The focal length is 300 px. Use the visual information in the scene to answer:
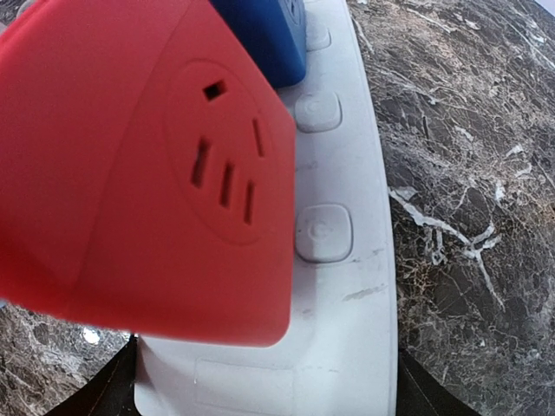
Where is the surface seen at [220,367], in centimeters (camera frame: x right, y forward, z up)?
(-1.4, 7.4, -4.5)

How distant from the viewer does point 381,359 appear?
61mm

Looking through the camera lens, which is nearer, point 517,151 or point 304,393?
point 304,393

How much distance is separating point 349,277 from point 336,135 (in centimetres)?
4.2

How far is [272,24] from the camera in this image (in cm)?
7.5

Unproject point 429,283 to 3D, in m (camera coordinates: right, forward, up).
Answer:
(0.092, 0.149, -0.043)

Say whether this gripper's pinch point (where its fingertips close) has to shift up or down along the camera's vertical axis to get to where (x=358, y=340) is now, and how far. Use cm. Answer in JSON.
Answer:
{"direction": "up", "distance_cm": 2.0}

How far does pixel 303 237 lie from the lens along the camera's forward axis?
7.7cm

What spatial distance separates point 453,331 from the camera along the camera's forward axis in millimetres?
142

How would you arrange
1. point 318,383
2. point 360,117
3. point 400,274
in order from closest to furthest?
point 318,383, point 360,117, point 400,274

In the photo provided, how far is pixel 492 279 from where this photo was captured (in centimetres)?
14.7

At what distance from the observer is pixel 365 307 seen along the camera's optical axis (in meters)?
0.067

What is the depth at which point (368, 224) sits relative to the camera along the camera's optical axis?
75 mm

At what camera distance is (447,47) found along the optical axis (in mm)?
186

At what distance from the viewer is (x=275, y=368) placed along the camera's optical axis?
0.069 meters

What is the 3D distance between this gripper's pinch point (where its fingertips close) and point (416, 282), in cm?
10.1

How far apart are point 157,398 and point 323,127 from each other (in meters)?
0.100

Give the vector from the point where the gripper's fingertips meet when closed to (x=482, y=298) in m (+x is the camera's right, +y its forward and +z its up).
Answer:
(0.131, 0.051, -0.004)

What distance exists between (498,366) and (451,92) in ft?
0.629

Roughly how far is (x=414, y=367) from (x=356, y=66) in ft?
0.348

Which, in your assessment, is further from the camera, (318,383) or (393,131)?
(393,131)

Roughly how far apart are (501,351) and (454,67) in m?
0.207

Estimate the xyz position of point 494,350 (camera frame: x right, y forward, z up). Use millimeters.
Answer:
(143, 136, -90)

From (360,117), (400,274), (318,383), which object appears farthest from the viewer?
(400,274)

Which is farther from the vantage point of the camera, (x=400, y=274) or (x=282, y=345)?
(x=400, y=274)

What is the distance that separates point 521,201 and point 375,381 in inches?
7.33

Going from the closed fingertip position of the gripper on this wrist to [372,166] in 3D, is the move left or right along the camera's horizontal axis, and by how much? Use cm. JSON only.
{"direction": "right", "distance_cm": 2.9}
